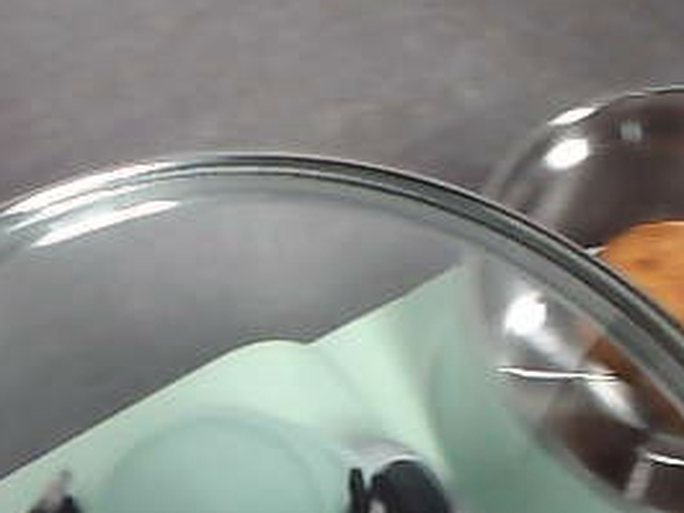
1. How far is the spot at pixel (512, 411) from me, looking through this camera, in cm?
About 33.5 cm.
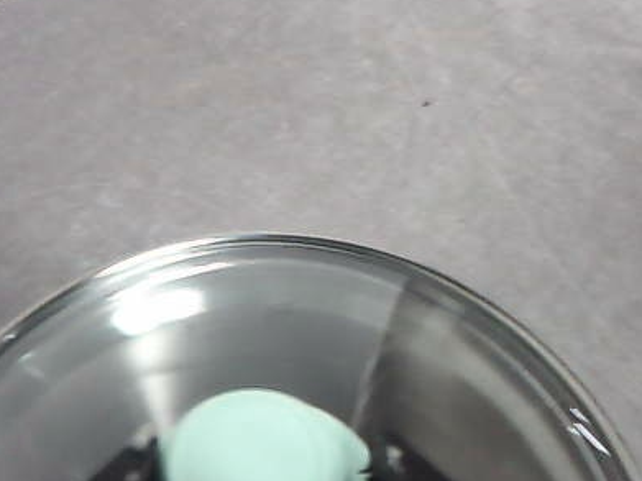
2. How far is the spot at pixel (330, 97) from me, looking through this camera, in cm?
About 45.2 cm.
